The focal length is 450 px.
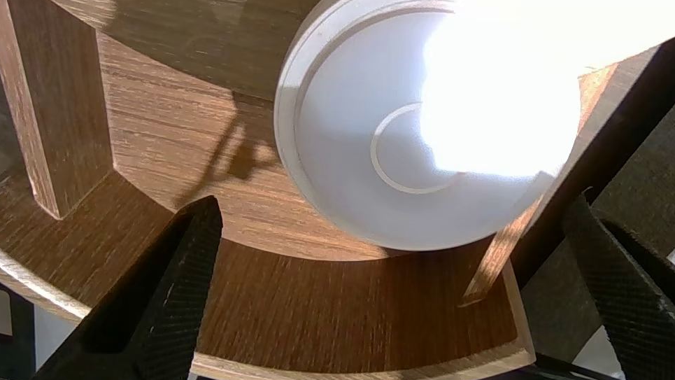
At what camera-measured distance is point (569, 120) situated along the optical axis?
0.109 m

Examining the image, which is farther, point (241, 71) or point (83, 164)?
point (83, 164)

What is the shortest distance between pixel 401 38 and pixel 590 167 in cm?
81.7

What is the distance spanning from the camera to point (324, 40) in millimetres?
110

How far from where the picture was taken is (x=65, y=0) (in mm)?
168

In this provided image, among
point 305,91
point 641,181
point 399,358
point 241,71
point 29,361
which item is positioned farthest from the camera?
point 641,181

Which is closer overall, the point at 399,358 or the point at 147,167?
the point at 399,358

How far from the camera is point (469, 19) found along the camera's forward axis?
0.101 metres

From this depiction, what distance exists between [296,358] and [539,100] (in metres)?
0.226

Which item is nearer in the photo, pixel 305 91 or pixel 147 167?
pixel 305 91

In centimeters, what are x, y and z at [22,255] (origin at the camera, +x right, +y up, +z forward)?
(-17.7, -3.7, 25.1)

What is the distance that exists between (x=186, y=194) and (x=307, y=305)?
122mm

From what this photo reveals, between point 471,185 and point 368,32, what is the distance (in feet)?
0.156

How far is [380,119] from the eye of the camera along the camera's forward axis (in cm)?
11.3

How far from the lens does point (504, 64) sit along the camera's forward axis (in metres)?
0.104

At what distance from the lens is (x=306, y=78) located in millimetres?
115

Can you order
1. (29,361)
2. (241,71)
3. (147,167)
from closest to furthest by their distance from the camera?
(241,71) < (147,167) < (29,361)

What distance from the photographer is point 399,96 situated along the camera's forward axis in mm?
110

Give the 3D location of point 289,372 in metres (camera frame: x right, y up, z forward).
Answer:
(-0.030, -0.113, 0.271)

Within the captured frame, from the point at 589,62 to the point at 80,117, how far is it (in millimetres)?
276

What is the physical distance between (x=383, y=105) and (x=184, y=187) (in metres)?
0.255

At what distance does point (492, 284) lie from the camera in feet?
0.870

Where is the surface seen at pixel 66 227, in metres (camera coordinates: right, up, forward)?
(-0.169, -0.023, 0.279)
